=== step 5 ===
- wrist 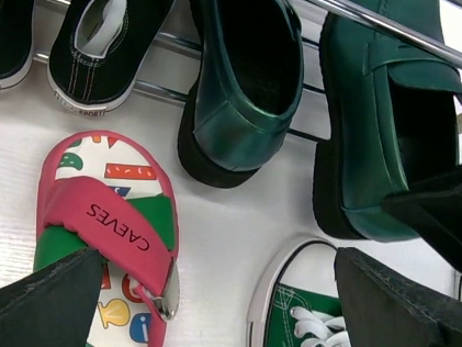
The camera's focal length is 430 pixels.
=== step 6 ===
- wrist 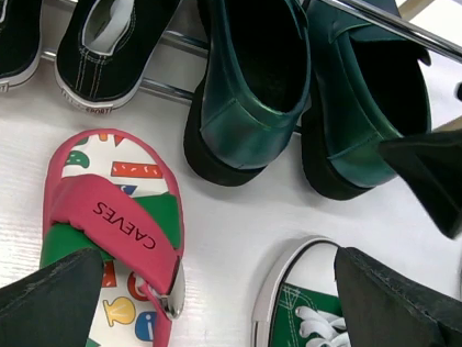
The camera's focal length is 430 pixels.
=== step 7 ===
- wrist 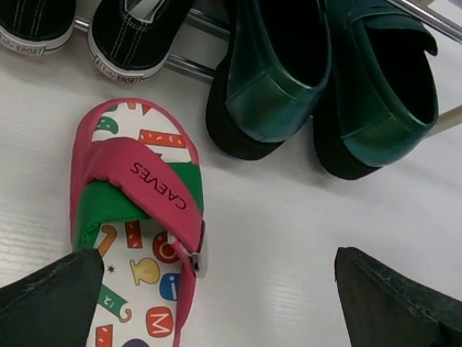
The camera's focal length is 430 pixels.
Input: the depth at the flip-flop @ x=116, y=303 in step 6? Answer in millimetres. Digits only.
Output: 311
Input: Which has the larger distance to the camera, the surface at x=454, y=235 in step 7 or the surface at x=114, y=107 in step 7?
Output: surface at x=454, y=235 in step 7
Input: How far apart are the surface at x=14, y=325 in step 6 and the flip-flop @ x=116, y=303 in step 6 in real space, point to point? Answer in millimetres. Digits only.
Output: 232
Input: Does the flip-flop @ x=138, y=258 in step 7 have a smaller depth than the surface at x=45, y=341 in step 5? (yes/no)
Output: No
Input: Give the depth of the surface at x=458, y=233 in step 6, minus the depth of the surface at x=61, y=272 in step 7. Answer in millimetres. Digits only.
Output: 127
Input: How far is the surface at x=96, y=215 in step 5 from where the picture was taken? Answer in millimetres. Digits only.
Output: 277
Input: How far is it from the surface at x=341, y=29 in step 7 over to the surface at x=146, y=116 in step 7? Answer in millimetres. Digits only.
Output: 211
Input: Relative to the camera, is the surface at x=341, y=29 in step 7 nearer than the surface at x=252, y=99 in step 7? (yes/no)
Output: No
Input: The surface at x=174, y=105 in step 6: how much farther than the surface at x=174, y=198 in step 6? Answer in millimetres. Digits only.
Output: 65
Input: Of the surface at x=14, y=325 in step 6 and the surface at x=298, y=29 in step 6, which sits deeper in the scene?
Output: surface at x=298, y=29 in step 6
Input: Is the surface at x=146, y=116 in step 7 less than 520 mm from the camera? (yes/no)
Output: Yes
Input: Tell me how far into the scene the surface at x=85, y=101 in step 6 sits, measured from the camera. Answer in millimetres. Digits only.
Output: 326
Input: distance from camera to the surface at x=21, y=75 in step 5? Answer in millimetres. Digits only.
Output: 326
